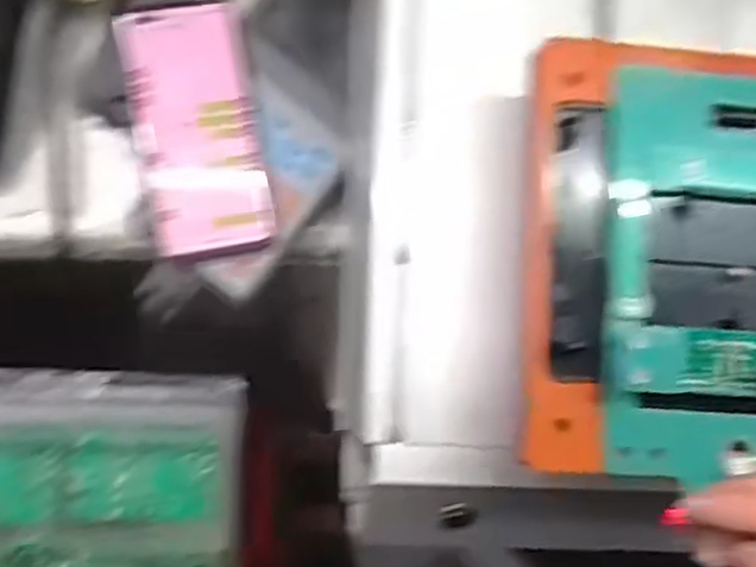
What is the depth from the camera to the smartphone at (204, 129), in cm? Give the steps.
Edge pixels: (172, 6), (220, 256)
True size across the line of sight ≈ 16.5 cm
Size in pixels = √((220 − 172)² + (256 − 6)²) = 255 px
Focal length ≈ 830 px
Depth = focal length × true size / size in pixels = 830 × 16.5 / 255 = 53.7 cm
